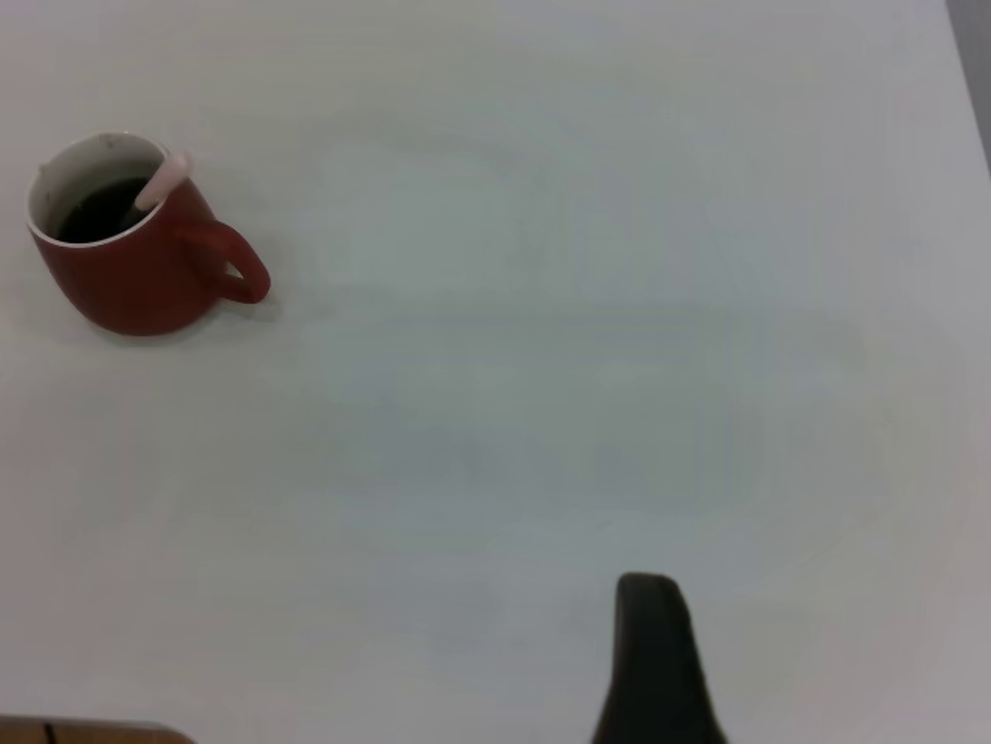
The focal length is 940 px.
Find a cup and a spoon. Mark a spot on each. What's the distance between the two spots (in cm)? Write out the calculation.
Cup: pixel (146, 279), depth ≈ 52.4 cm
Spoon: pixel (174, 171), depth ≈ 50.8 cm
Offset in the image plane ≈ 6.0 cm
Depth offset = 52.4 - 50.8 = 1.6 cm
Distance = sqrt(offset in the image plane^2 + depth offset^2) = sqrt(6.0^2 + 1.6^2) = 6.2 cm
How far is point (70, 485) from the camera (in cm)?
52.6
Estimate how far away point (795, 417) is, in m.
0.537
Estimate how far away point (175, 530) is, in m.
0.511
